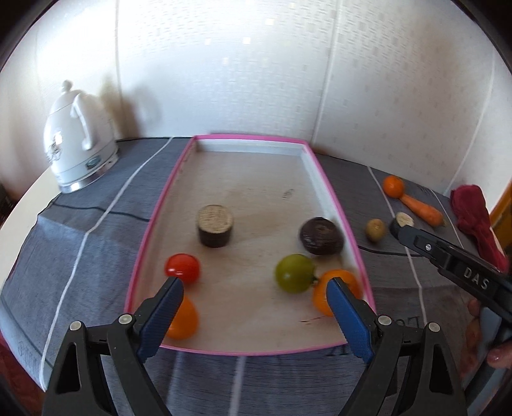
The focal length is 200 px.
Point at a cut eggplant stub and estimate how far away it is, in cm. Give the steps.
Pixel: (214, 218)
Edge pixels: (215, 204), (215, 247)
Span in pixels = 247 - 204 = 43 px
Physical span ~ 4.1 cm
Distance = focal length * physical span / span in pixels = 200 * 4.1 / 43 = 19.1 cm
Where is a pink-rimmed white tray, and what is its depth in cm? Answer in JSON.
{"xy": [272, 184], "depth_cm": 26.0}
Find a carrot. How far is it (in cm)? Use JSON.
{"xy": [416, 205], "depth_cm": 24.6}
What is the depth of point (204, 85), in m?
0.265
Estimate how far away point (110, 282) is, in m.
0.145
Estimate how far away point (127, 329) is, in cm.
5.8
